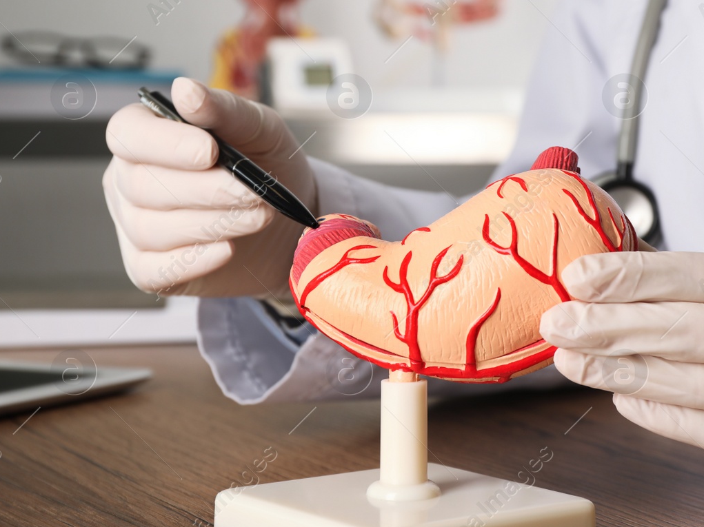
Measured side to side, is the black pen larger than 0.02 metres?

no

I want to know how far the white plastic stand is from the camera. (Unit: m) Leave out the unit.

0.502

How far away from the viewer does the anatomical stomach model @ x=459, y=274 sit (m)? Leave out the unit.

0.502

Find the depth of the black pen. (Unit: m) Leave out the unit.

0.589

